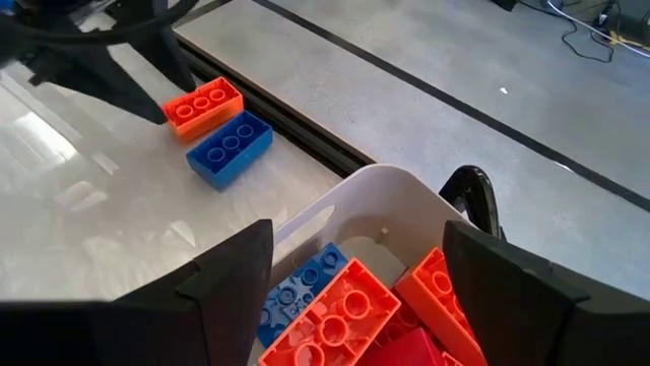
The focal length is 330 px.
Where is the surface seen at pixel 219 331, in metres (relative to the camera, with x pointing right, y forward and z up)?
(-0.022, 0.068, -0.031)

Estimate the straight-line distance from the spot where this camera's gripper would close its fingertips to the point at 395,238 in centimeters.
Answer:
13.1

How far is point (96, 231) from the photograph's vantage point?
0.239m

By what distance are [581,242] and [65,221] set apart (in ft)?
5.132

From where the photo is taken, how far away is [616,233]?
1.287 metres

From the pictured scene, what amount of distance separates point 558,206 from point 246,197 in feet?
4.859

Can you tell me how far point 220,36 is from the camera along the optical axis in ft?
6.146

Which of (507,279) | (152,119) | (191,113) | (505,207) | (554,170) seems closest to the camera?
(507,279)

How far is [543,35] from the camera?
210.2cm

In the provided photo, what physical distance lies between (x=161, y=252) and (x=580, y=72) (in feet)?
7.870

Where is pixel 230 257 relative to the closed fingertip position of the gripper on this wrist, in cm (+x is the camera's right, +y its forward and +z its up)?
(-3.3, -3.1, 0.1)

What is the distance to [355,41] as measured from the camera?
192.5cm

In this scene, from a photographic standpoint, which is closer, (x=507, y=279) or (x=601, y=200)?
(x=507, y=279)

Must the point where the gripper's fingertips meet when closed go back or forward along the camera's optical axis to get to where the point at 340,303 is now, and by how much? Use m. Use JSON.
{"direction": "forward", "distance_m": 0.048}

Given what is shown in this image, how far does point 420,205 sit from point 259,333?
114mm

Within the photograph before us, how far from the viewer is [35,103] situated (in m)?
0.300

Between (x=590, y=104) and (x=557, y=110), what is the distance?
0.726 feet

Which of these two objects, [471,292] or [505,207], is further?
[505,207]

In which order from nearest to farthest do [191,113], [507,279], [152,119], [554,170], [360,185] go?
1. [507,279]
2. [360,185]
3. [152,119]
4. [191,113]
5. [554,170]

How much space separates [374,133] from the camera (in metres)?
1.503

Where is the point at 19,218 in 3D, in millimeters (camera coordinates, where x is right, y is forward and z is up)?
(-221, 238, -26)

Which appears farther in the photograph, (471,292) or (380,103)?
(380,103)

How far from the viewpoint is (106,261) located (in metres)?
0.228

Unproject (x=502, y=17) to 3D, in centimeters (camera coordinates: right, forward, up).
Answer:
(120.1, 220.2, 110.3)

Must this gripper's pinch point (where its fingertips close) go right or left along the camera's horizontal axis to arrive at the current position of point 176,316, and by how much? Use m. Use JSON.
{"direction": "left", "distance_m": 0.034}

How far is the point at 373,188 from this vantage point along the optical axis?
0.655 ft

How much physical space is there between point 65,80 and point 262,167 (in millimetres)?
147
